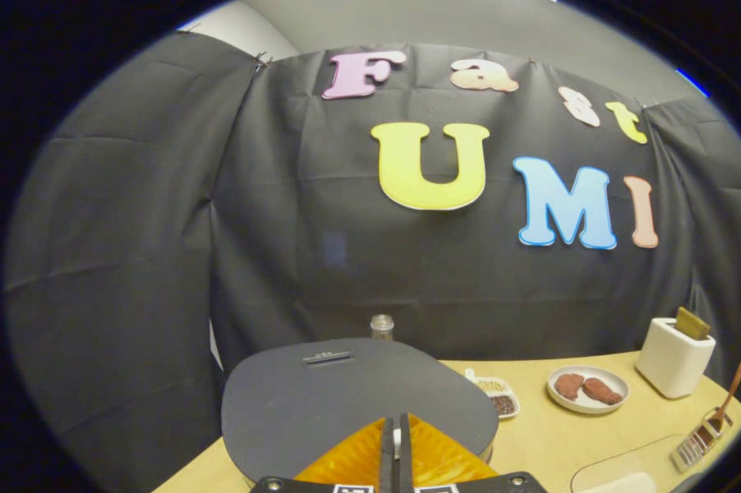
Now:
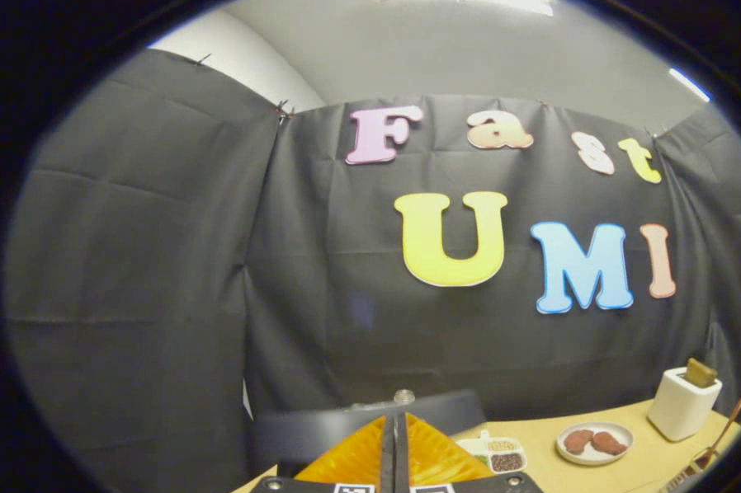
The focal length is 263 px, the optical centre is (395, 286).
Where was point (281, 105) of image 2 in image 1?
[259, 56]
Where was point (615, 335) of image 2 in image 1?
[599, 276]
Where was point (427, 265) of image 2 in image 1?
[404, 188]
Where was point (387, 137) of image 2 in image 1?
[367, 75]
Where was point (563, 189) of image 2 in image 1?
[547, 132]
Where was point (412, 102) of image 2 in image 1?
[395, 48]
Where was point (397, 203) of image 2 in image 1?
[374, 130]
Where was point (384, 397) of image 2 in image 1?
[360, 332]
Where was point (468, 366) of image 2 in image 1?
[447, 297]
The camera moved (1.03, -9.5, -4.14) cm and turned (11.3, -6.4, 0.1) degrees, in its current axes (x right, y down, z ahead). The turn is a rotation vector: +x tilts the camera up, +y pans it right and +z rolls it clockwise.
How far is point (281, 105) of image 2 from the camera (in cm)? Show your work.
Same point in image 1: (259, 56)
Lens distortion: too large to triangulate
Estimated depth ≈ 104.1 cm
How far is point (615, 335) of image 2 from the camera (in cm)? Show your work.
Same point in image 1: (599, 276)
Lens distortion: too large to triangulate
Estimated depth ≈ 64.0 cm
